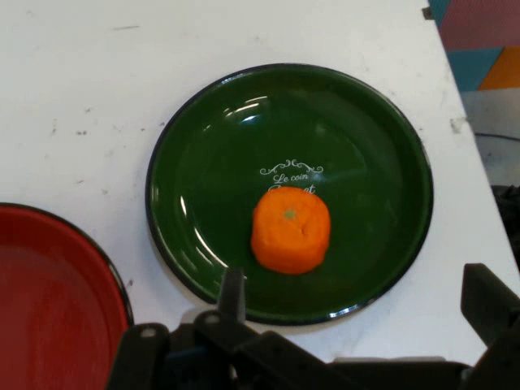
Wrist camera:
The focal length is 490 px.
Depth of the orange at (291, 231) from the viewer, in cm?
35.4
Width of the green plate at (366, 137) please. (in cm)
22.4
